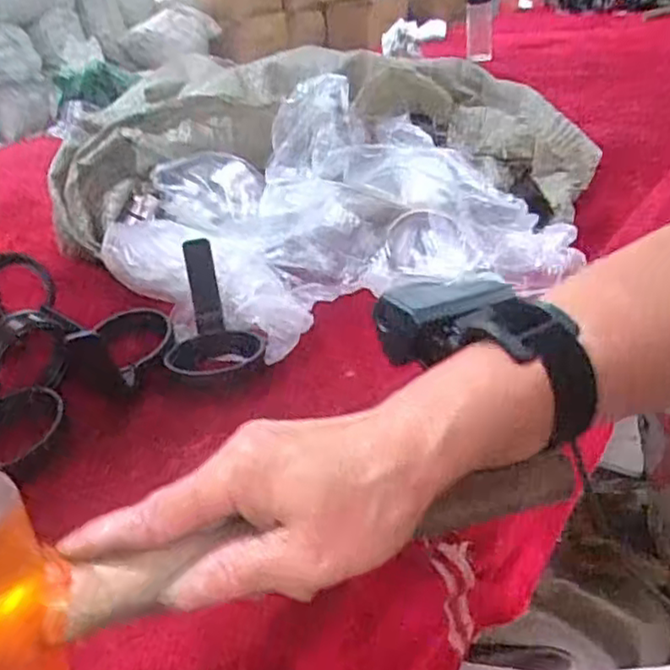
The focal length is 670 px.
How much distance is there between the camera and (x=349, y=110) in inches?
28.50

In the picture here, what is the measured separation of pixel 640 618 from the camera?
2.784 feet

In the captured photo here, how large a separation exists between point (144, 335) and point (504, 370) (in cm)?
35.7

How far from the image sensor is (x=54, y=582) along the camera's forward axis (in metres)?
0.242

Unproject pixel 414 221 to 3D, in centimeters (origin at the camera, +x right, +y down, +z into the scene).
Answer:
(7.5, -10.7, 63.1)

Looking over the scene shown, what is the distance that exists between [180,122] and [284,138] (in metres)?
0.121

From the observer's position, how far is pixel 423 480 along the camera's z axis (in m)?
0.248

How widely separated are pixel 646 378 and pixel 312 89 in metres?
0.509

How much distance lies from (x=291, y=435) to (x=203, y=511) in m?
0.042

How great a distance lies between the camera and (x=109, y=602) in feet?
0.807

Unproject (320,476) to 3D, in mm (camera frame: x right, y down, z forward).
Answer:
(-5, 50, 238)

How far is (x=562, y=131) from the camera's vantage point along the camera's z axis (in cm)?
69.8

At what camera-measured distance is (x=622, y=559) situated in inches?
33.43

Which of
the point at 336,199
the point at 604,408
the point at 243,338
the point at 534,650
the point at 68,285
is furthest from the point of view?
the point at 534,650

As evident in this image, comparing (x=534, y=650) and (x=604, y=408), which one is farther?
(x=534, y=650)

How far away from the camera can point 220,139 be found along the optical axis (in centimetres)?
73.4

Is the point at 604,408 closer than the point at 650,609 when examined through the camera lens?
Yes

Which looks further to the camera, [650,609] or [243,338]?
[650,609]

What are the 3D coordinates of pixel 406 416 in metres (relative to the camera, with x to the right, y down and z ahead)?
(0.028, 0.031, 0.260)

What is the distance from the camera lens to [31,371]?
48.2cm

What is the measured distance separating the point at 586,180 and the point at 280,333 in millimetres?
395

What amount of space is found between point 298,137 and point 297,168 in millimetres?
59

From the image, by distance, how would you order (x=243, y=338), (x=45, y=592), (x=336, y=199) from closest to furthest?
1. (x=45, y=592)
2. (x=243, y=338)
3. (x=336, y=199)
